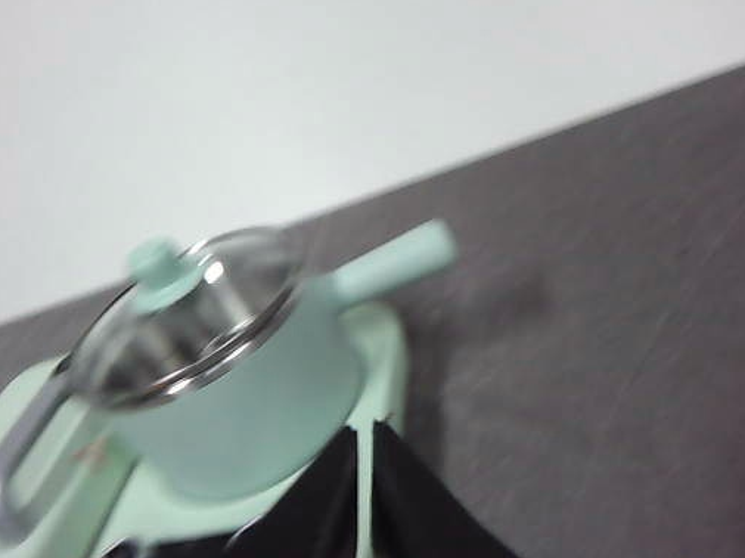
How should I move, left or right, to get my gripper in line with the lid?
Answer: left
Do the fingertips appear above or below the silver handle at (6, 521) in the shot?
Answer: above
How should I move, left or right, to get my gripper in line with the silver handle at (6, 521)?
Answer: left
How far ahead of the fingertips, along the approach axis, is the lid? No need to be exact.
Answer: 27 centimeters
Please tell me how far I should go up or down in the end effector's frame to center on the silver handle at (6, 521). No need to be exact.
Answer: down: 19 centimeters
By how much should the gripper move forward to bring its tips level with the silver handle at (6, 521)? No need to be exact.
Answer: 20 centimeters
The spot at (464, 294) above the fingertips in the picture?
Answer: yes
